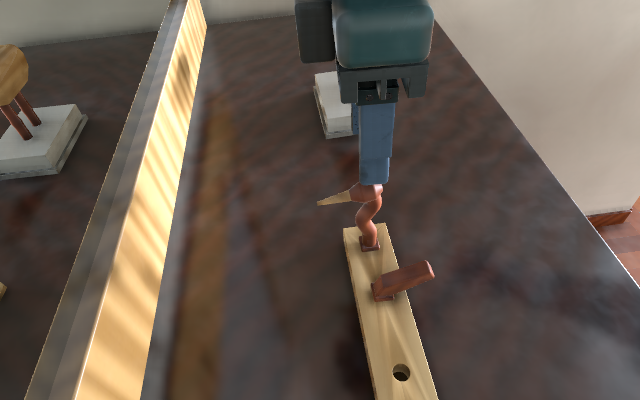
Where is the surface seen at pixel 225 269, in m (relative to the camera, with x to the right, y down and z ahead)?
(-0.098, 0.072, 0.418)

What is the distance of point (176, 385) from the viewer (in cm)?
34.0

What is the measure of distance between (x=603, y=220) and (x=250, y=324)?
5.271 feet

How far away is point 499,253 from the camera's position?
1.338ft

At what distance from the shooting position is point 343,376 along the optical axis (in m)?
0.336

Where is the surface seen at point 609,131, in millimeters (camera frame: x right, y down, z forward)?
(865, -205, 1209)

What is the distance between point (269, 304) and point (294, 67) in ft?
1.478

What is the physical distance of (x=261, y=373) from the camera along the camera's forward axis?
1.123ft

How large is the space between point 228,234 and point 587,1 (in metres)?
0.973

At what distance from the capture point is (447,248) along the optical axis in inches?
16.40

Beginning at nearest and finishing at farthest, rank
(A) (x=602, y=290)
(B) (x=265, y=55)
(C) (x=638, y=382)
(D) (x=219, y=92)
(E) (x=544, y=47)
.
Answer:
(C) (x=638, y=382)
(A) (x=602, y=290)
(D) (x=219, y=92)
(B) (x=265, y=55)
(E) (x=544, y=47)

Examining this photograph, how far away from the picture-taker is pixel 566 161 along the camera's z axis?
1.281 m

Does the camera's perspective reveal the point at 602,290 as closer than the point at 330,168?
Yes

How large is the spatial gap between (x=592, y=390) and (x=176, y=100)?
0.475 meters

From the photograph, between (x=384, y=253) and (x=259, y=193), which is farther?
(x=259, y=193)

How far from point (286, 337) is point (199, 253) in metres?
0.139

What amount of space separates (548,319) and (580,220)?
133mm

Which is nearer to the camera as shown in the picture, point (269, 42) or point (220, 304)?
point (220, 304)

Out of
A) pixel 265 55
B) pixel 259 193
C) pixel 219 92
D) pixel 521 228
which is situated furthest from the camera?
pixel 265 55

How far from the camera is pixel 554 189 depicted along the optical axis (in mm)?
462

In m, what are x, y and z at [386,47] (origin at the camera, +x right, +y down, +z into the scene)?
(0.033, -0.075, 0.200)

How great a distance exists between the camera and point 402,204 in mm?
462

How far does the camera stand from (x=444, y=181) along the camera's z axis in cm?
48.3
